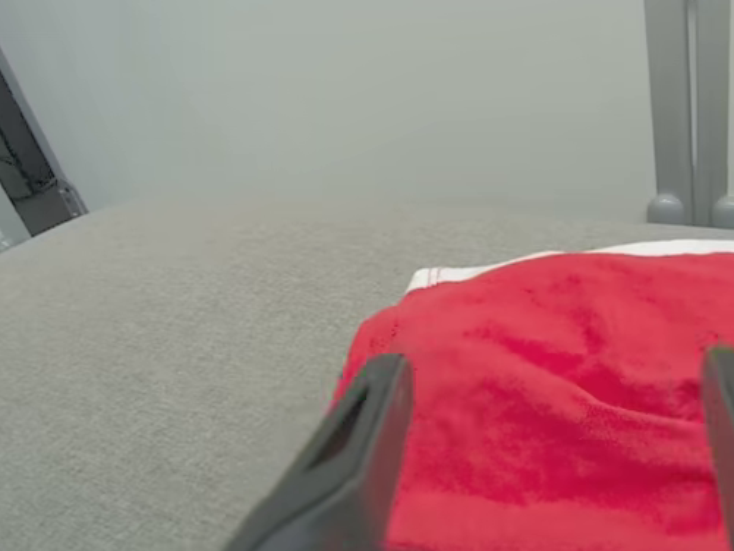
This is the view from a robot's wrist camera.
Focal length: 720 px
Input: How far is pixel <75, 210> from where the picture was taken? No need to be exact.
Output: 139 cm
Input: What distance separates pixel <670, 504> from the camera? No need to be exact.
Output: 18 cm
Input: Checking: how far is pixel <545, 106> from my camera right now? No need to be exact.
Output: 75 cm
Input: Estimate how far from the lens pixel <444, 504> is. No need to be exact.
Output: 20 cm
Input: Calculate the distance from pixel <115, 129> to pixel <194, 19>. No need to be exact.
Output: 29 cm
Input: From where this photo was taken, how far away is pixel <374, 226>? No need to be exact.
Output: 50 cm
